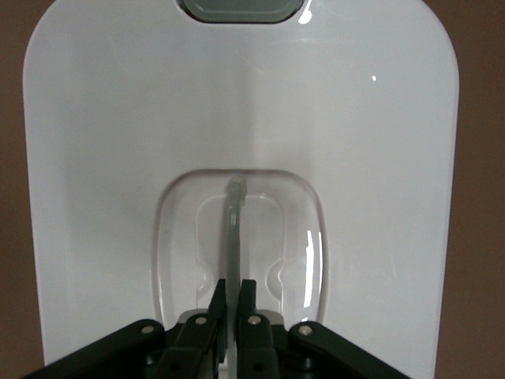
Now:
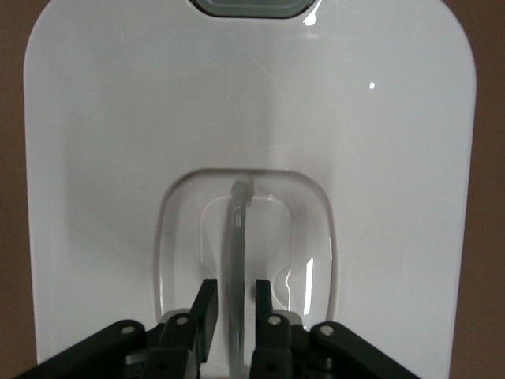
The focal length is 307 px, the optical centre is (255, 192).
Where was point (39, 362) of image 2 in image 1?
[44, 357]
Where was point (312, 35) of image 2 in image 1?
[299, 39]
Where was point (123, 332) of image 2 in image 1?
on the gripper
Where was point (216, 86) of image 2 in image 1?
[208, 90]
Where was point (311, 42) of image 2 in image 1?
[298, 45]
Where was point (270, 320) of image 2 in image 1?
on the gripper
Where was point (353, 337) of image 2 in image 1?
on the gripper
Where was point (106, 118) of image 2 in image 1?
[103, 122]
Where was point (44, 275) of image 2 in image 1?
[47, 275]
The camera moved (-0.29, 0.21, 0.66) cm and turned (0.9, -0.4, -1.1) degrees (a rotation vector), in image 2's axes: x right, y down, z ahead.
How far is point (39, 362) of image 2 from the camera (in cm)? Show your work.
Match in image 1: (44, 357)
Lens distortion: small
Corrected for the turn = (44, 357) rotated by (-0.9, 0.4, 1.1) degrees = (42, 358)
Shift in y = 358 - 362 = -4 px, too small to triangulate
Depth ≈ 17.2 cm
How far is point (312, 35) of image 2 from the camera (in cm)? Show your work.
Match in image 1: (299, 39)
Lens distortion: small
Corrected for the turn = (299, 39) rotated by (-0.9, 0.4, 1.1) degrees = (304, 46)
Shift in y = 46 - 35 = 11 px
Pixels from centre = 46 - 192 = -146 px
Depth = (focal length * move down - pixels from centre * move ahead) / shift = (307 * 0.21 - (-146) * 0.66) / 11 = (64.47 - (-96.36)) / 11 = 160.83 / 11 = 14.6 cm
